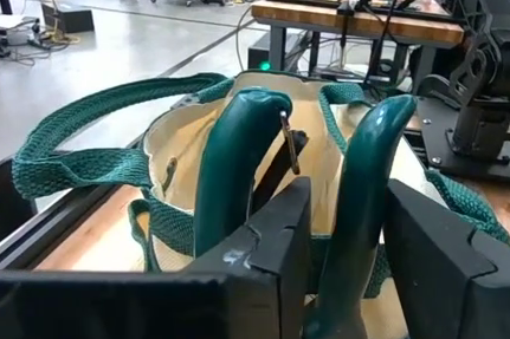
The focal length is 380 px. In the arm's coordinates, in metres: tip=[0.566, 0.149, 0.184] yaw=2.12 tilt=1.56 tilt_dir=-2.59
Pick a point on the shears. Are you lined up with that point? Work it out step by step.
Shears: pixel (347, 239)
Spot straight below the gripper: (346, 202)
Gap right in the image ~ 0.000 m
Gap up in the image ~ -0.015 m
Image right, in the arm's axes = (cos(yaw), sin(yaw)) = (cos(2.12), sin(2.12)) = (-0.522, 0.853)
Image up, in the arm's axes = (-sin(yaw), cos(yaw)) = (-0.853, -0.522)
Move = gap right * image right + gap up * image up = 0.000 * (-0.522, 0.853) + (-0.015) * (-0.853, -0.522) = (0.013, 0.008) m
Goal = tip + move = (0.566, 0.149) + (0.013, 0.008) = (0.579, 0.157) m
Length of the move = sqrt(0.013**2 + 0.008**2) = 0.015 m
Lined up (within 0.02 m)? 0.015 < 0.02, so yes
